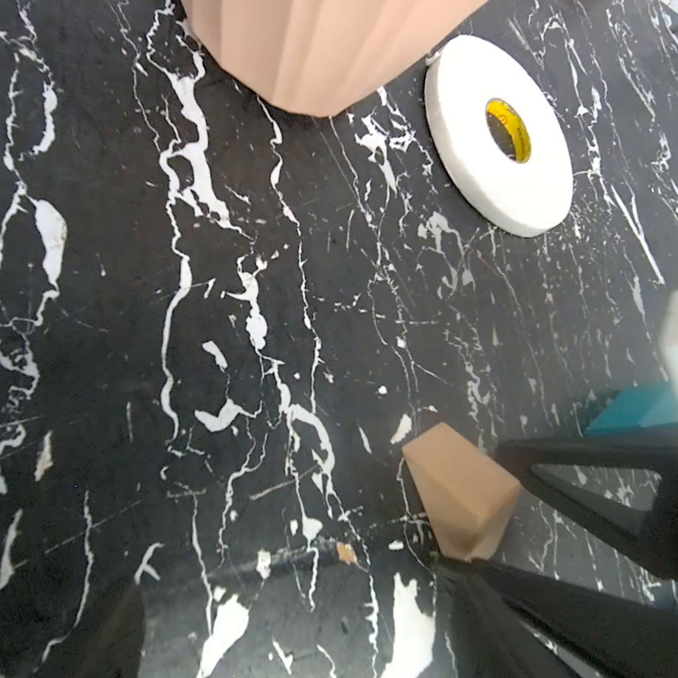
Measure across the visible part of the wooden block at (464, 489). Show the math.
True span ≈ 3.5 cm
Edge pixels: (424, 506), (509, 472)
Apparent span = √((509 - 424)² + (506 - 472)²) = 92 px
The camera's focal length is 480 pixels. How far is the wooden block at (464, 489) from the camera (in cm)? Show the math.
Depth = focal length × true span / apparent span = 480 × 3.5 / 92 = 18.3 cm
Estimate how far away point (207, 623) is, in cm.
14.7
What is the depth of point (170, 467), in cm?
15.4
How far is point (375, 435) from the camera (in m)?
0.196
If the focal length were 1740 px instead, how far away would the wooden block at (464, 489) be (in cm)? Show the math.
Depth = focal length × true span / apparent span = 1740 × 3.5 / 92 = 66.2 cm
